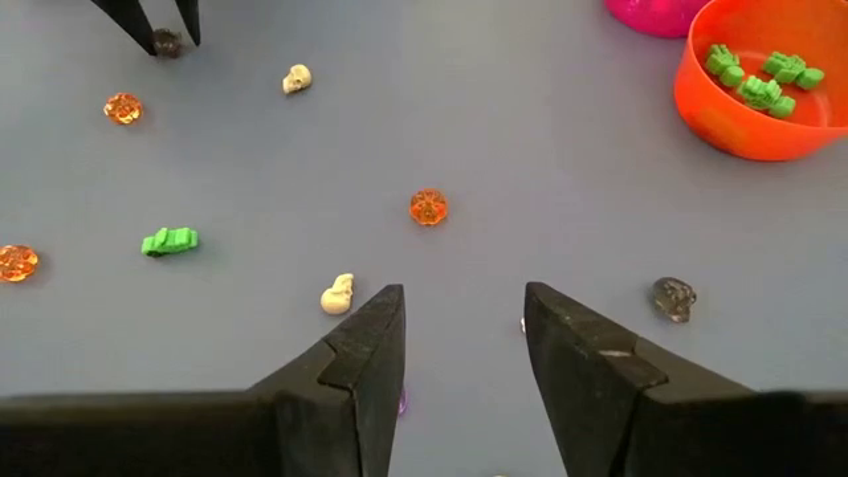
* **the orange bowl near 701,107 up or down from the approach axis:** up
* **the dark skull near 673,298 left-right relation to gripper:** right
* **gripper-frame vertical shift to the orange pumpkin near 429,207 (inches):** down by 0.8
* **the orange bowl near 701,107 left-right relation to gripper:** right
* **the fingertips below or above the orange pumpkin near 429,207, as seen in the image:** below
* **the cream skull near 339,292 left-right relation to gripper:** left
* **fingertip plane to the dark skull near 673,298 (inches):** 4.2
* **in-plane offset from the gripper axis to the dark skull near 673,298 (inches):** right by 4.9, down by 2.2
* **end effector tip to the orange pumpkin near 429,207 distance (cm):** 16.0
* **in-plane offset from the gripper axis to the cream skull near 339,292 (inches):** left by 2.2, down by 2.3
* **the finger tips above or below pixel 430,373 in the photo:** above
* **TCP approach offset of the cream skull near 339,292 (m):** 0.118
